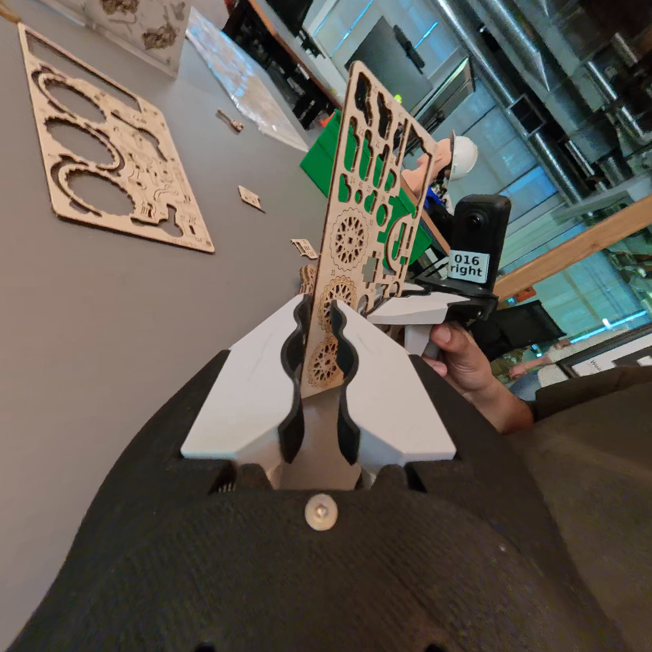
how much farther is point (581, 33) compared to point (182, 335)
Round it.
Around 291 centimeters.
Of point (274, 82) and point (182, 438), which is a longer way from the camera?
Point (274, 82).
Point (343, 474) is how far from the camera? Round it.
Around 20 centimeters.
